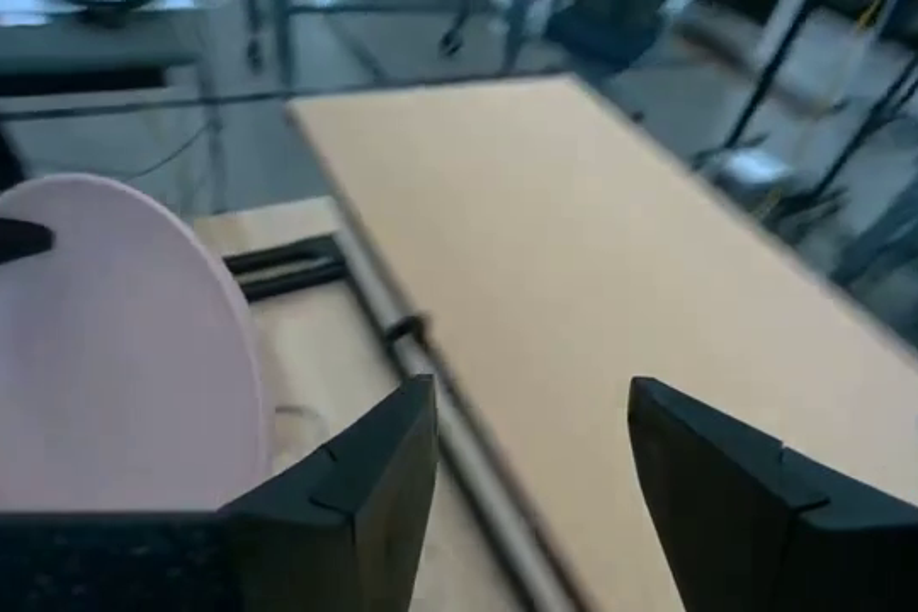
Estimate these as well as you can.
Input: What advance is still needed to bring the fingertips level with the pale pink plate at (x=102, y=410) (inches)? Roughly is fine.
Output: Roughly 5 in
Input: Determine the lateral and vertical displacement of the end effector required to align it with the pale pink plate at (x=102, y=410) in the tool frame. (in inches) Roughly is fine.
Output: Left 8 in, then down 3 in
